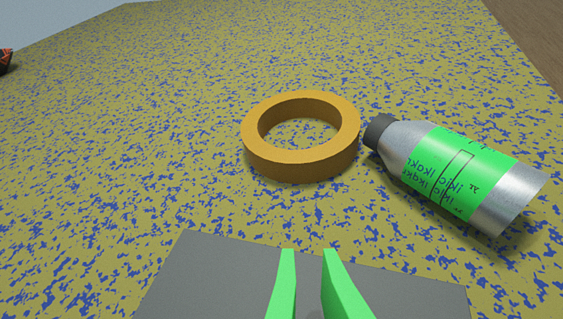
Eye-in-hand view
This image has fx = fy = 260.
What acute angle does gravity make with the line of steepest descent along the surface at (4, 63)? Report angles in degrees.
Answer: About 48°
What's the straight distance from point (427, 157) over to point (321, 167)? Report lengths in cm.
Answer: About 7.1cm
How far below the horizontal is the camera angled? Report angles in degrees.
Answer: About 44°
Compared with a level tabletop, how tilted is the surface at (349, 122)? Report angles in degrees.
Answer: About 0°
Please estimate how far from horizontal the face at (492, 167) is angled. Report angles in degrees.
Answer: About 15°
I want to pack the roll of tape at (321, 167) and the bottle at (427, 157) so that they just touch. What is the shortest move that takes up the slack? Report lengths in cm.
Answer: About 0.5cm
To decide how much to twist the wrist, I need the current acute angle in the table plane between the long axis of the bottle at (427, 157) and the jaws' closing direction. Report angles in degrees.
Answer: About 54°
